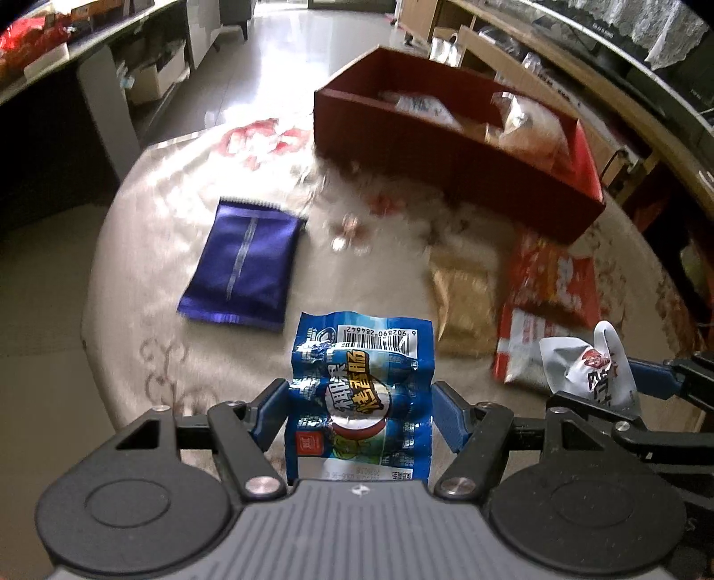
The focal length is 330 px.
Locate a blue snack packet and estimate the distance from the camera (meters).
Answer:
[362, 384], 0.137 meters

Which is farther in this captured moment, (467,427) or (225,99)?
(225,99)

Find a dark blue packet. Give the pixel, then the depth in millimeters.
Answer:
[246,263], 213 millimeters

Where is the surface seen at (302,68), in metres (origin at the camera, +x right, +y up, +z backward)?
(-0.210, 0.886, -0.973)

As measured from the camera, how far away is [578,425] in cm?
7.5

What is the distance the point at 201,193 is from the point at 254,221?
73 mm

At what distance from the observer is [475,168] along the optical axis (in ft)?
0.82

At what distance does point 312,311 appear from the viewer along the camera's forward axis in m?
0.22

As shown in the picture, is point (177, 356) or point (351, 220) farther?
point (351, 220)

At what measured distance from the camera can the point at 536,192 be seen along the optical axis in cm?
24.1

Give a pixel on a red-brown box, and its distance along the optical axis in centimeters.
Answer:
(446, 147), 24.4 centimeters

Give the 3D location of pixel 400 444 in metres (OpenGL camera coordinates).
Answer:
(0.017, -0.056, -0.130)

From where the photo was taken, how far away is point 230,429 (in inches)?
3.23

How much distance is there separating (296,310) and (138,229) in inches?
6.38

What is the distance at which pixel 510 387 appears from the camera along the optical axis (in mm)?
207

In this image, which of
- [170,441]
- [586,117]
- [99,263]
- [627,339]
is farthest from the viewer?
[586,117]

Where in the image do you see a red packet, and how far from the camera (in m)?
[554, 277], 0.236 m

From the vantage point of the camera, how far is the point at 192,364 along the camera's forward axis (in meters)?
0.19

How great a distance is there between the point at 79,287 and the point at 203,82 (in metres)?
0.88

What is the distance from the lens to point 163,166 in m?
0.27

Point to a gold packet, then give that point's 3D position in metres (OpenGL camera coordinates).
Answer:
[464, 290], at (0.073, 0.013, -0.224)

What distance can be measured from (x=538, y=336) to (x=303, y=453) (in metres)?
0.18
